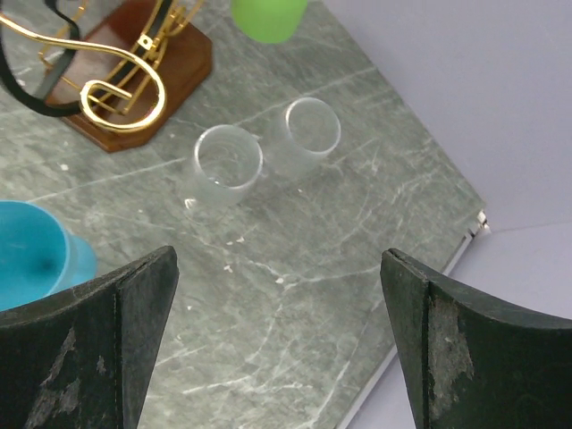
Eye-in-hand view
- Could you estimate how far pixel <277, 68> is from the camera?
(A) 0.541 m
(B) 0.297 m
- (A) 0.541 m
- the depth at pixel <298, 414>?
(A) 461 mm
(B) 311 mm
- (A) 461 mm
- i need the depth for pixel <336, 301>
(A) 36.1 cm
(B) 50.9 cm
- (B) 50.9 cm
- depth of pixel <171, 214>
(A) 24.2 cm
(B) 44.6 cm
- (B) 44.6 cm
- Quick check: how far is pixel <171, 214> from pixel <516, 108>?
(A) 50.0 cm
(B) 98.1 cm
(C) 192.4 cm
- (A) 50.0 cm
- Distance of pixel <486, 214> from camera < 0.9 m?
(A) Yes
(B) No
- (A) Yes
